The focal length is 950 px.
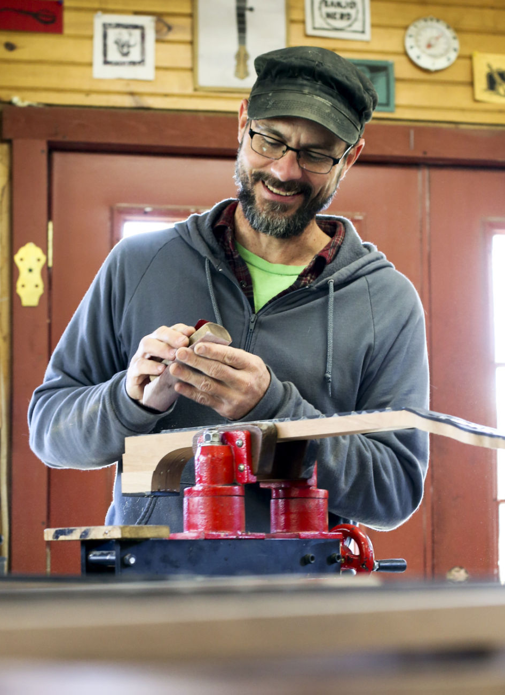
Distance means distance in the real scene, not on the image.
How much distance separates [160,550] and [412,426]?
312 mm

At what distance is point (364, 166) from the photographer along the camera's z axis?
340cm

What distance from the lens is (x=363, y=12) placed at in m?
3.41

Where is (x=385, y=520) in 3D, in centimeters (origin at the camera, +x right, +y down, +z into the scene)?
(20, 27, 147)

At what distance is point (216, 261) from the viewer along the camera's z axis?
172 cm

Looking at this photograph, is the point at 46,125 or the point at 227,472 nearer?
the point at 227,472

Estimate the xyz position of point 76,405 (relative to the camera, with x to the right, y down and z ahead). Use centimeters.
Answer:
(-27, 9, 146)

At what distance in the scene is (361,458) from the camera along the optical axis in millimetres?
1361

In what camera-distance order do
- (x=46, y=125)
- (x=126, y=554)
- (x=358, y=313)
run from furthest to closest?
(x=46, y=125), (x=358, y=313), (x=126, y=554)

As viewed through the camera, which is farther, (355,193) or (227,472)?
(355,193)

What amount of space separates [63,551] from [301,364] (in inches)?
66.8

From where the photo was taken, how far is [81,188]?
3243mm

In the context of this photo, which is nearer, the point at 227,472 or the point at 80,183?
the point at 227,472

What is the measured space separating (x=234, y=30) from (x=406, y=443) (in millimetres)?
2234

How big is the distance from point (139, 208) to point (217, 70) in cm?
55

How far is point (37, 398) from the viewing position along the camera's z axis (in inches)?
62.5

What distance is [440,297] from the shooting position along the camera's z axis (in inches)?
133

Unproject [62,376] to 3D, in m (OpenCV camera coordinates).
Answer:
(-0.32, 0.05, 1.61)

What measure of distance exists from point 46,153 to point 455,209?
145cm

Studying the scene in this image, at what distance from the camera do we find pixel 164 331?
121cm

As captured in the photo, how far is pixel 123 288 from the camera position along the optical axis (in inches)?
67.6

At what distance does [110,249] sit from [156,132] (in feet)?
1.42

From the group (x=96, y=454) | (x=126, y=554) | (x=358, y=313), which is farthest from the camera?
(x=358, y=313)
